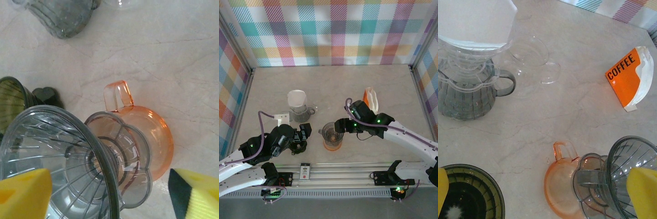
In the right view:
Input: distance from fingertips to the dark green ribbed dripper @ (470, 196) in centimetres?
Output: 17.0 cm.
